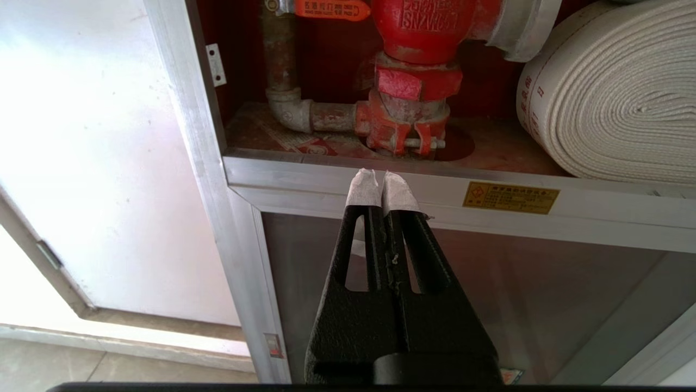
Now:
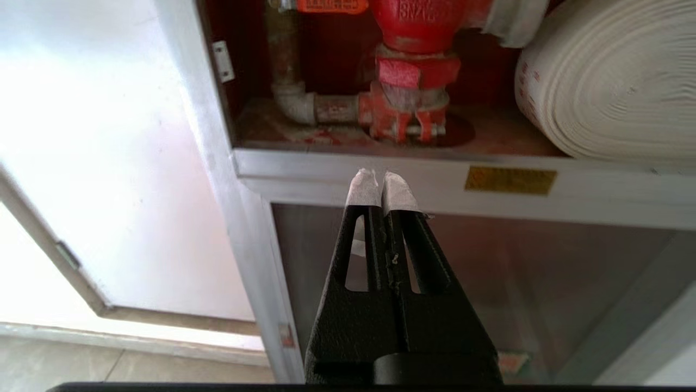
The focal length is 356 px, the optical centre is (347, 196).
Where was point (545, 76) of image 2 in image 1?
[550, 92]
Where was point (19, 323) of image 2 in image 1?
out of view
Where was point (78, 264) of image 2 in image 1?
[60, 264]
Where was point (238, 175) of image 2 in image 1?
[228, 183]
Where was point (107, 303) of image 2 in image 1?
[90, 304]
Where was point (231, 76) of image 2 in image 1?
[224, 80]
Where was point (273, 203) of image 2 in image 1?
[263, 213]
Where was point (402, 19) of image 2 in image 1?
[404, 28]
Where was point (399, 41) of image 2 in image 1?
[401, 51]
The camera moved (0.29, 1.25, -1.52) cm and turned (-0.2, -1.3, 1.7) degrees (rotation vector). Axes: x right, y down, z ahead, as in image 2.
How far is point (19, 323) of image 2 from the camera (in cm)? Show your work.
Same point in image 1: out of view, so can't triangulate
Estimated depth ≈ 122.1 cm
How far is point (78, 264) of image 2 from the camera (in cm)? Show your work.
Same point in image 1: (60, 264)
Lens distortion: small
Without the rotation = (60, 264) rotated by (0.2, 1.3, -1.7) degrees = (75, 270)
Shift in y = 270 - 264 = 6 px, too small to triangulate
Estimated depth ≈ 100.3 cm
